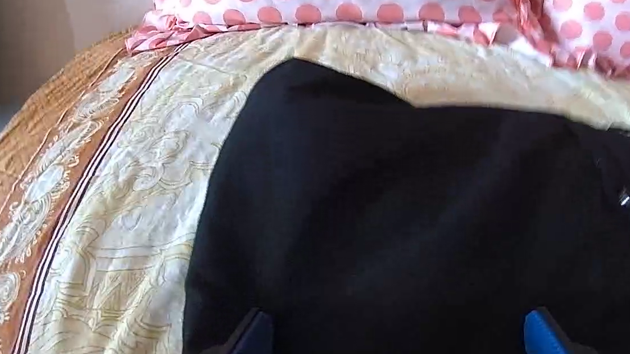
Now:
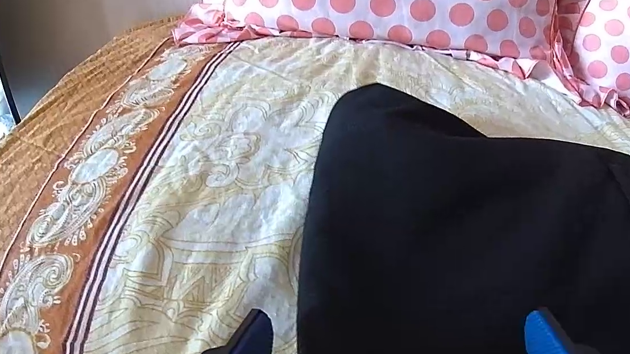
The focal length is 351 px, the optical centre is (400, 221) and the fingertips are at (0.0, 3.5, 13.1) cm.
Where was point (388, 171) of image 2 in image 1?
[290, 148]
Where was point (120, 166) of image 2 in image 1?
[64, 181]
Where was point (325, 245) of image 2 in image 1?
[213, 242]
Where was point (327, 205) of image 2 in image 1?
[222, 198]
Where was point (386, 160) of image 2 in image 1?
[290, 136]
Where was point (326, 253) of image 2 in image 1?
[214, 251]
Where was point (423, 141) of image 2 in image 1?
[330, 114]
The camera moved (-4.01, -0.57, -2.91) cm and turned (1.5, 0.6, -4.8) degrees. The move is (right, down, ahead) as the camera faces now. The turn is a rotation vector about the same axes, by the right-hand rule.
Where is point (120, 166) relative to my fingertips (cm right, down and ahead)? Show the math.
In image 1: (64, 181)
Lens distortion: too large to triangulate
Depth ~ 18.8 cm
Right of the camera ~ -20.0 cm
Down from the camera ~ -3.9 cm
Offset = (right, down, depth) - fingertips = (-20.0, -3.9, 18.8) - (0.0, 3.5, 13.1) = (-20.0, -7.4, 5.7) cm
Between the fingers? no
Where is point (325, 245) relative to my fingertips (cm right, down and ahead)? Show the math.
In image 1: (213, 242)
Lens distortion: too large to triangulate
Depth ~ 14.4 cm
Right of the camera = (x - centre x) * depth / focal length = (325 - 400) * 14.4 / 351 = -3.1 cm
Down from the camera = (y - centre y) * depth / focal length = (245 - 221) * 14.4 / 351 = 1.0 cm
Offset = (right, down, depth) - fingertips = (-3.1, 1.0, 14.4) - (0.0, 3.5, 13.1) = (-3.1, -2.5, 1.3) cm
Between the fingers? no
